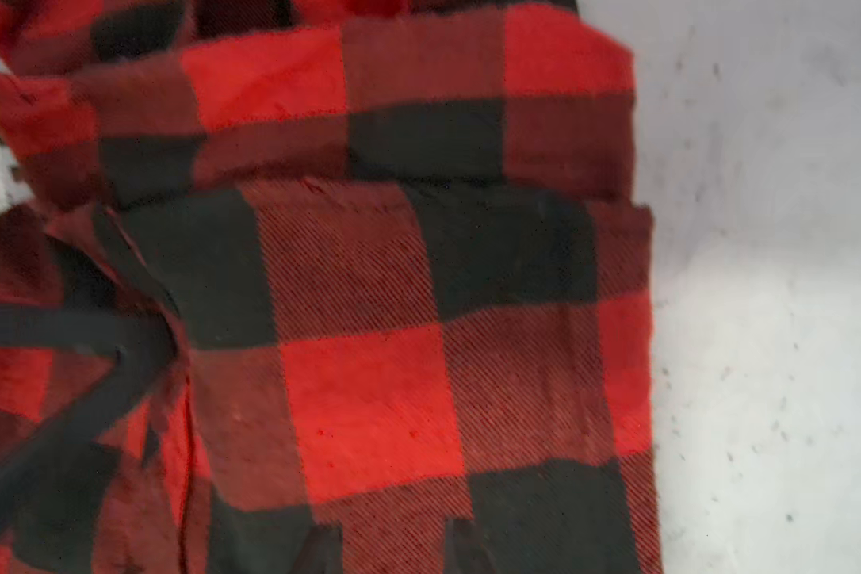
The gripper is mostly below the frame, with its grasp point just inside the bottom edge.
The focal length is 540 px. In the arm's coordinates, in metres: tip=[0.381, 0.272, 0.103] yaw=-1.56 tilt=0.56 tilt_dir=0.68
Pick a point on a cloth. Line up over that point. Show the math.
Cloth: at (311, 105)
Where the gripper would land: (450, 438)
Offset right in the picture ~ -0.036 m
Offset up in the picture ~ 0.084 m
Picture right, in the arm's axes = (cos(yaw), sin(yaw)) = (cos(-1.56), sin(-1.56)) = (0.011, -1.000)
Picture up, in the arm's axes = (-sin(yaw), cos(yaw)) = (1.000, 0.011)
Move = offset right * picture right + offset up * picture up = -0.036 * (0.011, -1.000) + 0.084 * (1.000, 0.011) = (0.084, 0.037) m
Target = tip + move = (0.381, 0.272) + (0.084, 0.037) = (0.465, 0.309) m
Length of the move = sqrt(0.084**2 + 0.037**2) = 0.092 m
Already lined up (within 0.02 m)? 0.092 >= 0.02, so no
